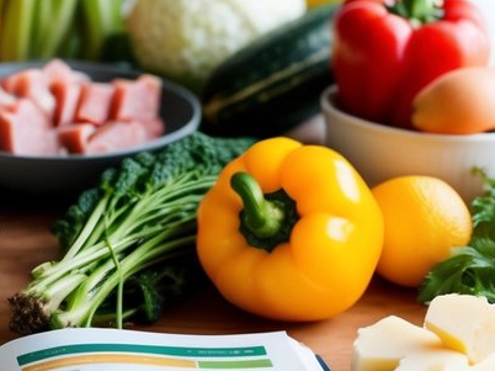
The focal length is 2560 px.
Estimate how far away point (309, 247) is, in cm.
121.5
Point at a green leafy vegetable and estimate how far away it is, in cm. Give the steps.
Position in the image: (127, 240)
Edge pixels: (31, 330), (225, 138)
Span in the image = √((225 - 31)² + (330 - 138)²) = 273 px
Actual span ≈ 13.5 cm
Distance = focal length · actual span / span in the image = 2560 · 13.5 / 273 = 126.6 cm
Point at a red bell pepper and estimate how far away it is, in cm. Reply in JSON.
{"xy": [404, 37], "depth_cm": 132.5}
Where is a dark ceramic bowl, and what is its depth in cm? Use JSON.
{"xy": [37, 164], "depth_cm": 133.6}
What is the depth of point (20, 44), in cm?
154.7
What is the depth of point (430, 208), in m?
1.259
